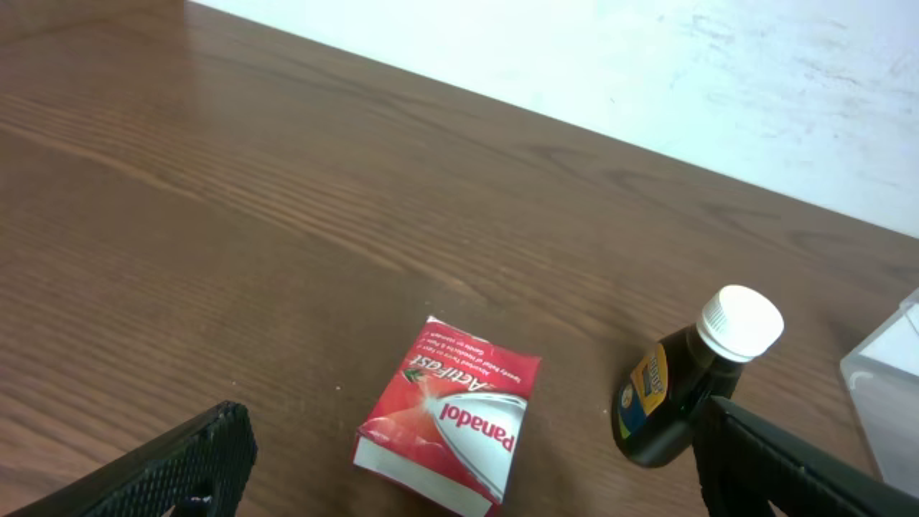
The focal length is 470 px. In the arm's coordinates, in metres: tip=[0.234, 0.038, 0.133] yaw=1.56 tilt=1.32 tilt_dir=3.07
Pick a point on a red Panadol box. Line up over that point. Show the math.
Red Panadol box: pixel (448, 417)
Going straight down, the gripper lands: below the picture
Gap right in the picture ~ 0.020 m
Gap up in the picture ~ 0.069 m
Picture right, in the arm's axes = (cos(yaw), sin(yaw)) = (cos(1.56), sin(1.56)) = (0.011, 1.000)
Picture up, in the arm's axes = (-sin(yaw), cos(yaw)) = (-1.000, 0.011)
Move = gap right * picture right + gap up * picture up = 0.020 * (0.011, 1.000) + 0.069 * (-1.000, 0.011) = (-0.069, 0.021) m
Goal = tip + move = (0.234, 0.038) + (-0.069, 0.021) = (0.165, 0.059) m
Distance to move = sqrt((-0.069)**2 + 0.021**2) = 0.072 m
Lined up before moving (within 0.02 m)? 0.072 >= 0.02, so no
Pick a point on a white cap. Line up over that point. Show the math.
White cap: pixel (743, 323)
Going straight down, the gripper lands: below the picture
Gap right in the picture ~ 0.135 m
Gap up in the picture ~ 0.084 m
Picture right, in the arm's axes = (cos(yaw), sin(yaw)) = (cos(1.56), sin(1.56)) = (0.011, 1.000)
Picture up, in the arm's axes = (-sin(yaw), cos(yaw)) = (-1.000, 0.011)
Move = gap right * picture right + gap up * picture up = 0.135 * (0.011, 1.000) + 0.084 * (-1.000, 0.011) = (-0.083, 0.136) m
Goal = tip + move = (0.234, 0.038) + (-0.083, 0.136) = (0.151, 0.174) m
Distance to move = sqrt((-0.083)**2 + 0.136**2) = 0.159 m
Lined up before moving (within 0.02 m)? 0.159 >= 0.02, so no
